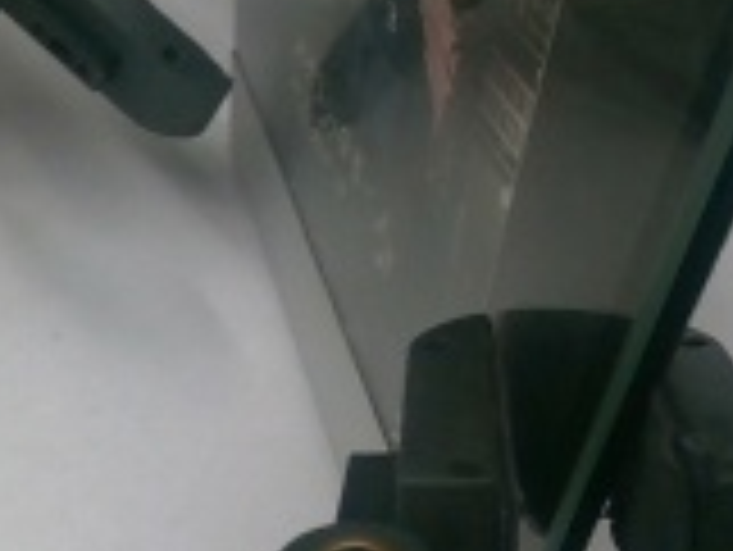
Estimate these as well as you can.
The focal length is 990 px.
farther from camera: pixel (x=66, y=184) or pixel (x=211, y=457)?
Pixel (x=66, y=184)

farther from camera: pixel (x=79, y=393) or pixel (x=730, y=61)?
Pixel (x=79, y=393)

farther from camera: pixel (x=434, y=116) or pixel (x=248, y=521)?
Pixel (x=248, y=521)

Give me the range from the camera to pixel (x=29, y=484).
0.183 m

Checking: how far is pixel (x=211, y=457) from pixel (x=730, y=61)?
0.139 m

